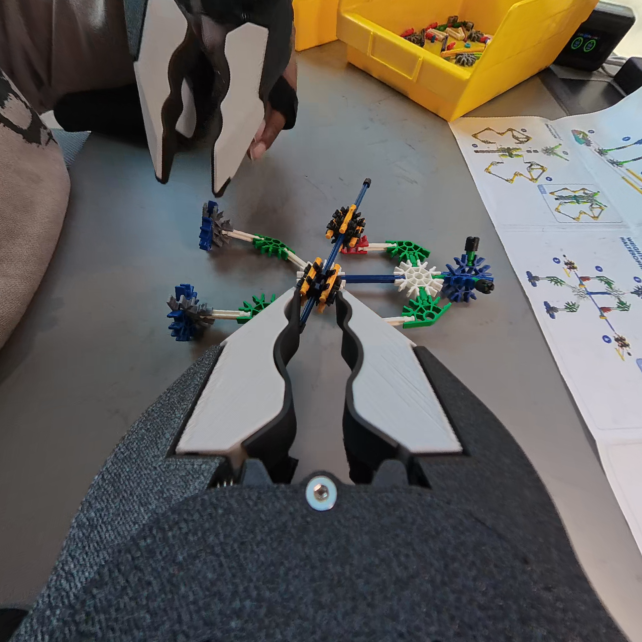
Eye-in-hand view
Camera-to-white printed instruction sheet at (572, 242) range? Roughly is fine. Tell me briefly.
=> Maybe 26 cm.
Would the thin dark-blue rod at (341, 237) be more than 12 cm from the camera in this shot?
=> Yes.
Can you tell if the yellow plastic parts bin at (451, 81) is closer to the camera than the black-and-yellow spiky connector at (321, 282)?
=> No.
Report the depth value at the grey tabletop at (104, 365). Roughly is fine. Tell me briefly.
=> It's about 18 cm away.
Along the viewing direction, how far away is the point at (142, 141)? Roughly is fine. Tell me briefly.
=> It's roughly 28 cm from the lens.
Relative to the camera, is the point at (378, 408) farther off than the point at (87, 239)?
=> No.
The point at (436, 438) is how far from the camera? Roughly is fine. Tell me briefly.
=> Roughly 7 cm.
